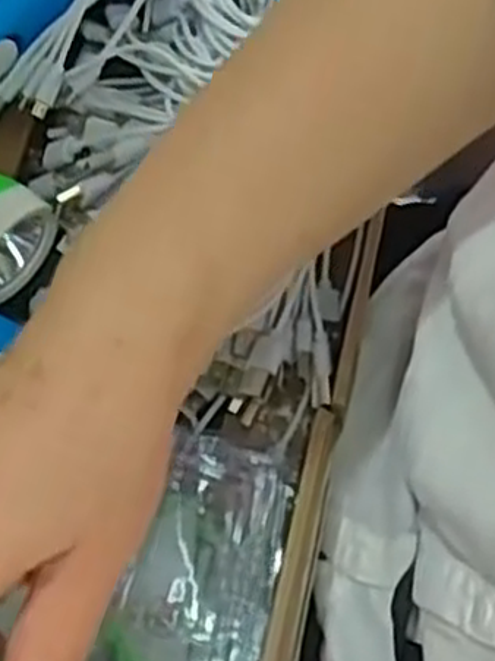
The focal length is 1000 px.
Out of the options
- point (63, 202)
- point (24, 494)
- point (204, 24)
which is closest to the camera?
point (24, 494)

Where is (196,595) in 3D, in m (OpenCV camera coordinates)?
(-0.022, 0.110, 0.423)

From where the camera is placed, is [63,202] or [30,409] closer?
[30,409]

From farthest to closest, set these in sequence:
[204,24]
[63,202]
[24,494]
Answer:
[204,24] → [63,202] → [24,494]

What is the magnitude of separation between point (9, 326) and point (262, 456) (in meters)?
0.123

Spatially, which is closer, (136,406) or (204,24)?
(136,406)

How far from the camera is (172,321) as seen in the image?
0.283m

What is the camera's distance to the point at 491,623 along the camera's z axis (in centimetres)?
33.9

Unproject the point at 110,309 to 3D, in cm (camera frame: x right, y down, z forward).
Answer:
(-3.8, -0.6, 27.7)

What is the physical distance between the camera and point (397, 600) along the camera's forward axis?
437mm

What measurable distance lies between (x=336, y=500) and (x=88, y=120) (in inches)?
8.24

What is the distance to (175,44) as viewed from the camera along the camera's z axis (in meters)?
0.465

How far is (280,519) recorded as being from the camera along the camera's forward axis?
1.427 feet

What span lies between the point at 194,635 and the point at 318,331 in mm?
137

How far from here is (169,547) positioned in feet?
1.401

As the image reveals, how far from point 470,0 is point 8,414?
0.215m

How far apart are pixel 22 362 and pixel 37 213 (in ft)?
0.512

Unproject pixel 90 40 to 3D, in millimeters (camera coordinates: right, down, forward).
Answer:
(-77, -142, 477)

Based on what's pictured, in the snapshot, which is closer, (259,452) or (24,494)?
(24,494)

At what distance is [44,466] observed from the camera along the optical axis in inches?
10.35

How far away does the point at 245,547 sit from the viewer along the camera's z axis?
43.1cm

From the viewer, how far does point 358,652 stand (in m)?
0.453
